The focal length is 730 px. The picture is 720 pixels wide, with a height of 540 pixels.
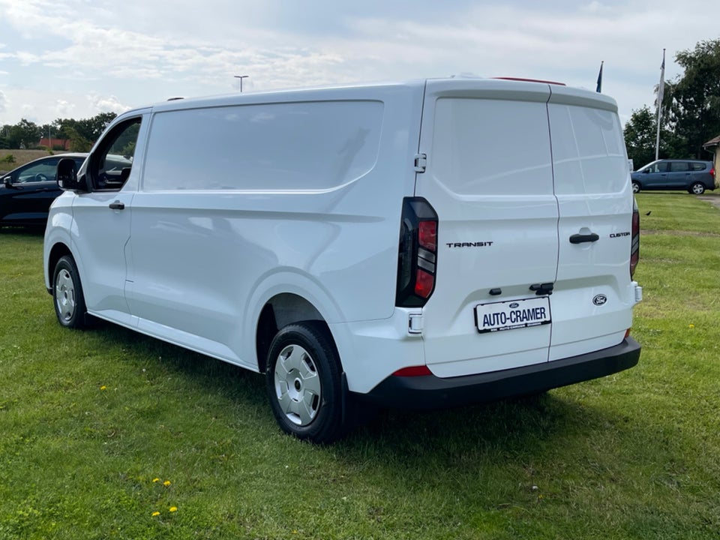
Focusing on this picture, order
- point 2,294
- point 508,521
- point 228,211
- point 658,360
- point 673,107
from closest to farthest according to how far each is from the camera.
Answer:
point 508,521, point 228,211, point 658,360, point 2,294, point 673,107

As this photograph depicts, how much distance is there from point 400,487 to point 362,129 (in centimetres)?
184

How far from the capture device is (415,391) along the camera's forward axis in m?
3.51

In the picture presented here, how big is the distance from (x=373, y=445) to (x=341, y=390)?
49 cm

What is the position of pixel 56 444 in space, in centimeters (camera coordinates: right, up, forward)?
(-171, -98, 409)

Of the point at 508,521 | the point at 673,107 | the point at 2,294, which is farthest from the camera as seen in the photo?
the point at 673,107

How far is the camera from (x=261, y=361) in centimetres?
454

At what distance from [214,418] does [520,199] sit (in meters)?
2.33

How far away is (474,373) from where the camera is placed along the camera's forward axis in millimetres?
3678

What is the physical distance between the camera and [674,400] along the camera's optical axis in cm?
495

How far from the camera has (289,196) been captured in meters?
4.10

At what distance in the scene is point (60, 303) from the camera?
22.5ft

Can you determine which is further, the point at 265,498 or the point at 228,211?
the point at 228,211

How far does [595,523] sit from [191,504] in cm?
189

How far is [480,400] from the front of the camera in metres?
3.67

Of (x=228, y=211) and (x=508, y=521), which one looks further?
(x=228, y=211)

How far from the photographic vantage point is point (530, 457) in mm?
4066

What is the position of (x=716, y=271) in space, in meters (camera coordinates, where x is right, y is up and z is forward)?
(5.21, -0.02, 10.62)

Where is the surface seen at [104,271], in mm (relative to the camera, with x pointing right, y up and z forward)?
(-2114, -9, 6016)

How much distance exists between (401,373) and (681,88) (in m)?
60.3

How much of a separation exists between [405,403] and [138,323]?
113 inches

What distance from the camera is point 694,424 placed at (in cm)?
454

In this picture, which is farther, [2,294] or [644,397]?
[2,294]
